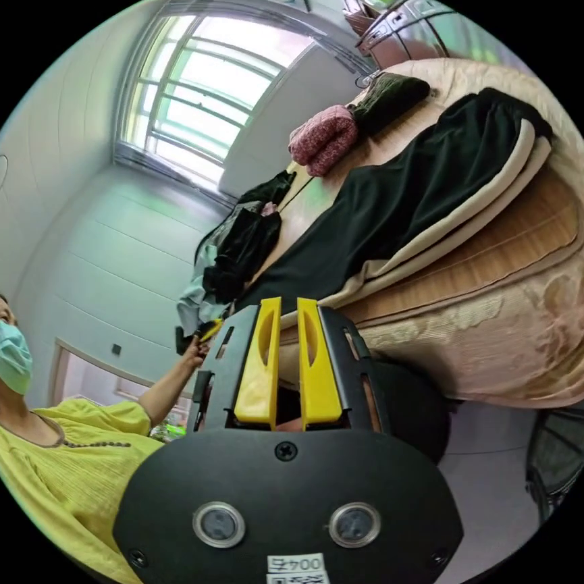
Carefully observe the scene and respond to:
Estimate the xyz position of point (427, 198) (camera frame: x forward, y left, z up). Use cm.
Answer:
(23.4, -21.1, 15.1)

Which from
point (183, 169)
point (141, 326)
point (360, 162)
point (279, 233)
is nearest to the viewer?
point (360, 162)

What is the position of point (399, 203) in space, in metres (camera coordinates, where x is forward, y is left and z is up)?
(0.285, -0.187, 0.159)

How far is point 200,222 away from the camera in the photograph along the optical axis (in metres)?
3.047

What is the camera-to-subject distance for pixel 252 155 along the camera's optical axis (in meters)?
2.438

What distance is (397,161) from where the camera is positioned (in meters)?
0.360

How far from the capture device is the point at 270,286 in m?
0.675

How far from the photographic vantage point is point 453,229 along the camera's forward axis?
0.191 metres

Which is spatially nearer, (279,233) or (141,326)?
(279,233)

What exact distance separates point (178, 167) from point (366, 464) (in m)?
4.065

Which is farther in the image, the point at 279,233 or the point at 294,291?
the point at 279,233

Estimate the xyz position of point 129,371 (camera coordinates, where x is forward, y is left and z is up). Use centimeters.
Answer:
(175.5, 210.7, -97.4)

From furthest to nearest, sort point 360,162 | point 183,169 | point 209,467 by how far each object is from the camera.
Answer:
point 183,169
point 360,162
point 209,467

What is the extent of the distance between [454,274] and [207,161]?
375.9 cm

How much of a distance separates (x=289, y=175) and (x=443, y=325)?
1.529 metres

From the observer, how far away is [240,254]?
3.473 feet

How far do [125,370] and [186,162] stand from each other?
3473 mm

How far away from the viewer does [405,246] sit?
0.764ft

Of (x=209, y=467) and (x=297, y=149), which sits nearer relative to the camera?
(x=209, y=467)

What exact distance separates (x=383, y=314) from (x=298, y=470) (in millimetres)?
258

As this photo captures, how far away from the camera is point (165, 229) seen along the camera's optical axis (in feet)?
8.622

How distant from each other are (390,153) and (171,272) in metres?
2.950

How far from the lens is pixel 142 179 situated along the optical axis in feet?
8.268
